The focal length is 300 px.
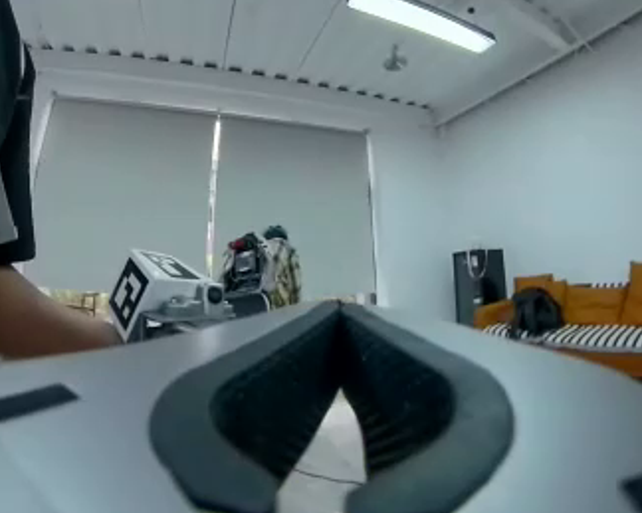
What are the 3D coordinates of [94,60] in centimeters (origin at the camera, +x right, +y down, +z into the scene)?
(-233.0, -173.2, 213.7)

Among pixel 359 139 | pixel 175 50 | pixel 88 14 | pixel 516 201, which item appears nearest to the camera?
pixel 88 14

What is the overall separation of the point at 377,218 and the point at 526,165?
176.8 cm

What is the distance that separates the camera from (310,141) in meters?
3.242

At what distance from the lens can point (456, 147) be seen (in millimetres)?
3452

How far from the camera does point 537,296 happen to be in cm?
219.0

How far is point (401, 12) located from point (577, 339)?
8.696ft

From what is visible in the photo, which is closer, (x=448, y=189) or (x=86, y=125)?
(x=86, y=125)

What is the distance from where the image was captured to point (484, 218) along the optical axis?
127.14 inches

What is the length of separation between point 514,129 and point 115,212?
4.224 m

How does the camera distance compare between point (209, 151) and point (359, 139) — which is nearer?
point (209, 151)

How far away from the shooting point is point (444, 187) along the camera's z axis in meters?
3.740

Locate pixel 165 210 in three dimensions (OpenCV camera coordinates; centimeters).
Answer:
(-153.3, -38.1, 278.7)

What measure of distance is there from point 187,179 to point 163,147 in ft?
1.372

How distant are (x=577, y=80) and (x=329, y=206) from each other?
2.917m

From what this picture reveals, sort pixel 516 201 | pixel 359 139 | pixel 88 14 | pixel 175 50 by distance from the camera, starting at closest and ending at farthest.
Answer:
pixel 88 14 → pixel 175 50 → pixel 516 201 → pixel 359 139

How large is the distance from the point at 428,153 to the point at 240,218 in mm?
2551

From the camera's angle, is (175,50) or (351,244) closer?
(175,50)

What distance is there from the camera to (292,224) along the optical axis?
126.53 inches

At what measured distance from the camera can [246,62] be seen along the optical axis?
2.486 m

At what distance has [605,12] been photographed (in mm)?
1299

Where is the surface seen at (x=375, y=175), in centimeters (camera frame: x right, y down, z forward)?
(64.5, -94.5, 340.5)

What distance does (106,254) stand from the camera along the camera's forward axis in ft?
8.614
